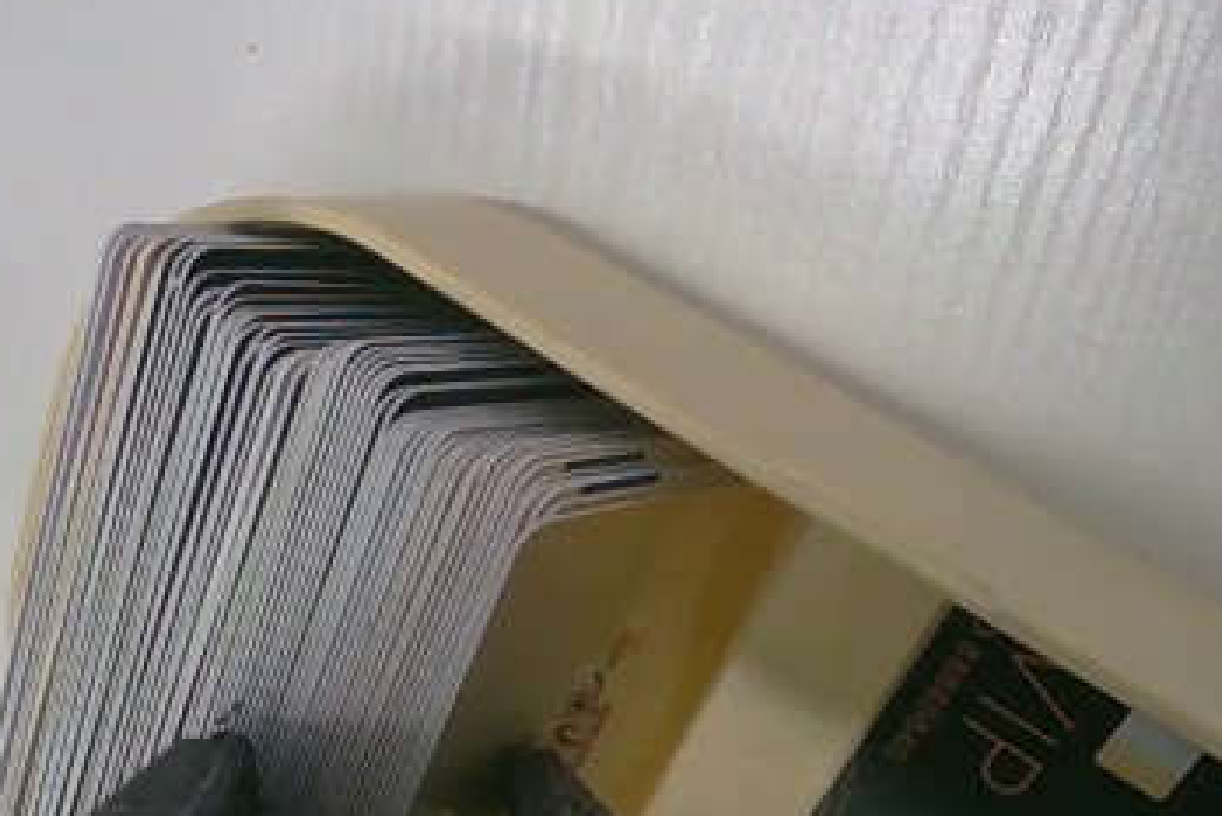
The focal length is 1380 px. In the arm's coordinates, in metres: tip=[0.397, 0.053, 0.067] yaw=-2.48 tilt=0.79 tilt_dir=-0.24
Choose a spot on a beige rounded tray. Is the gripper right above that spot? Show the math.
Beige rounded tray: pixel (929, 509)
Spot straight below the gripper: (375, 761)
Offset right in the image: about 0.049 m
Offset up in the image: about 0.029 m
Image right, in the arm's axes = (cos(yaw), sin(yaw)) = (cos(-2.48), sin(-2.48)) = (-0.789, -0.614)
Image up, in the arm's axes = (-sin(yaw), cos(yaw)) = (0.614, -0.789)
Move = offset right * image right + offset up * image up = 0.049 * (-0.789, -0.614) + 0.029 * (0.614, -0.789) = (-0.021, -0.053) m
Target = tip + move = (0.397, 0.053) + (-0.021, -0.053) = (0.376, 0.000) m
Distance to move = sqrt((-0.021)^2 + (-0.053)^2) = 0.057 m
Lined up (within 0.02 m)? 0.057 >= 0.02, so no
